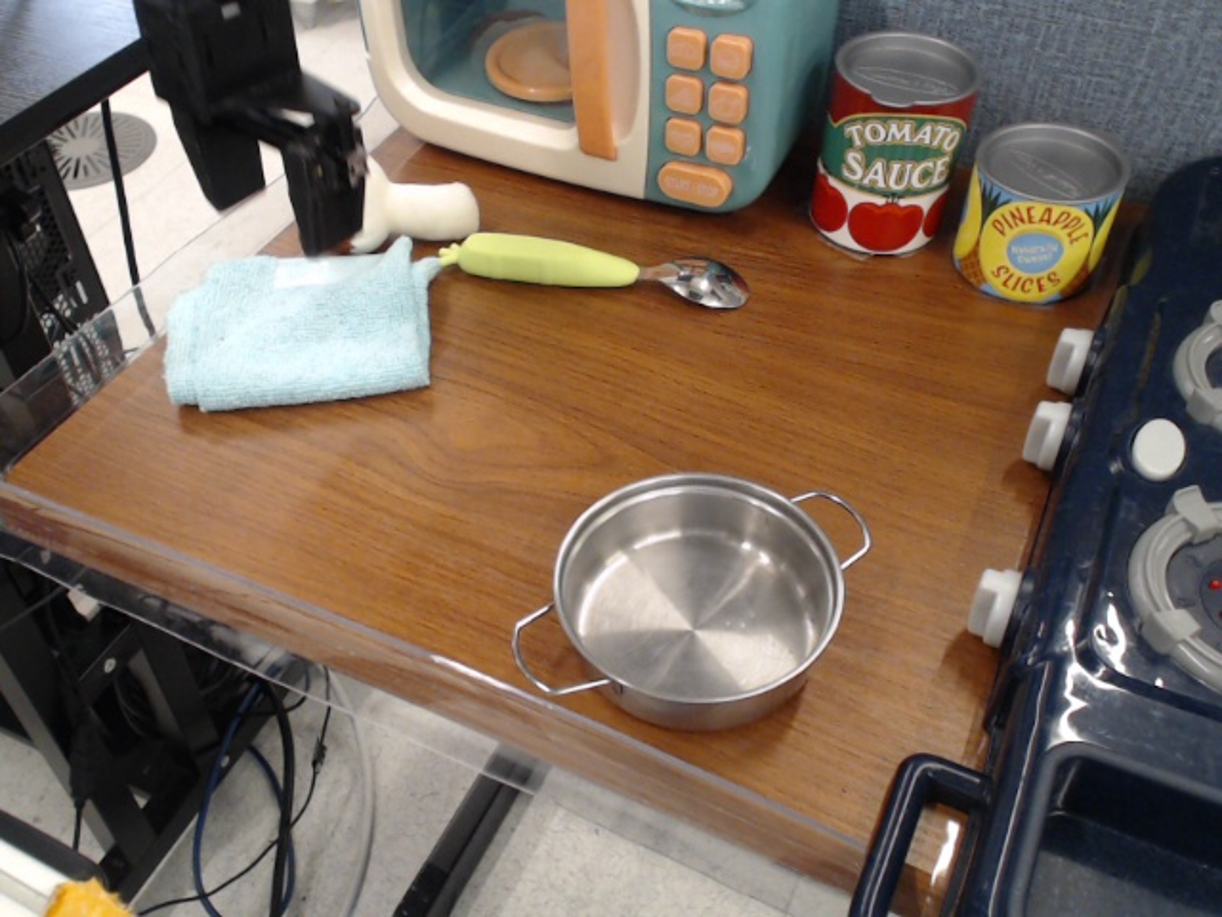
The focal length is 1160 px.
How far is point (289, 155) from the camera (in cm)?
42.6
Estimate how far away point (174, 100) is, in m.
0.41
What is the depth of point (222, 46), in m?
0.40
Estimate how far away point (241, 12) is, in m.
0.40
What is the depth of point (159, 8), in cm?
39.1
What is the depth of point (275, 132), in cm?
43.9
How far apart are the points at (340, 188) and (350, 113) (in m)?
0.04
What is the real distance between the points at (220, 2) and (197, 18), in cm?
1.0
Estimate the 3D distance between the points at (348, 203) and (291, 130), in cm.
3.5
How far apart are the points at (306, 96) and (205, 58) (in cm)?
3.6
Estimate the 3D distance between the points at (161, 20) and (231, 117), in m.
0.06
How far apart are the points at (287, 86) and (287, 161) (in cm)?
2.7
